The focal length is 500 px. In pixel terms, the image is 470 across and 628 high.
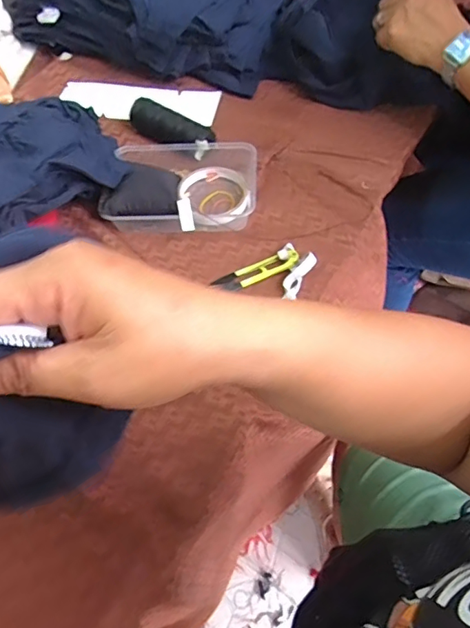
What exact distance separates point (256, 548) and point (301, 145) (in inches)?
30.25

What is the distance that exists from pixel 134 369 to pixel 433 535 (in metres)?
0.32

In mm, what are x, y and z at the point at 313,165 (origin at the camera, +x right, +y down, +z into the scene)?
(98, -185, 621)

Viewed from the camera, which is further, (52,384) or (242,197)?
(242,197)

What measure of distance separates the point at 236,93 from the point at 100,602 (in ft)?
2.06

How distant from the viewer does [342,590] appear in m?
0.37

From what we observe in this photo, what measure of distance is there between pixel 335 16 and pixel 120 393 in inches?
26.63

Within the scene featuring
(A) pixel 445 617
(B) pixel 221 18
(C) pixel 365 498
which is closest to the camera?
(A) pixel 445 617

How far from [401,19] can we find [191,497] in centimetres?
56.6

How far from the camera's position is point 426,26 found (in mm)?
566

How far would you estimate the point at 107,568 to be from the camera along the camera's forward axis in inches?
14.45

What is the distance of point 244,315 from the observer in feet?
0.70

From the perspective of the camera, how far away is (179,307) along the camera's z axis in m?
0.20

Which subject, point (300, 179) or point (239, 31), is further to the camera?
point (239, 31)

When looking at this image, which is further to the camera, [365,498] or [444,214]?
[444,214]

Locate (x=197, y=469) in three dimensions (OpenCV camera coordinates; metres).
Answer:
(-0.031, 0.128, 0.411)

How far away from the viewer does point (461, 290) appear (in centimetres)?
124.6

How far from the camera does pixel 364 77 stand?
660 mm

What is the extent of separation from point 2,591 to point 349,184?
0.53 meters

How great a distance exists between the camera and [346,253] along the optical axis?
1.782ft

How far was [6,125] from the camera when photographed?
0.54m

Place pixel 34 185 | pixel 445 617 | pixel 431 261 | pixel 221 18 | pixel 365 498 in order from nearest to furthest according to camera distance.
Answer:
pixel 445 617 → pixel 34 185 → pixel 365 498 → pixel 221 18 → pixel 431 261

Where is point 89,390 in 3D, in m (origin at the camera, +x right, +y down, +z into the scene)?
(-0.054, 0.029, 0.186)
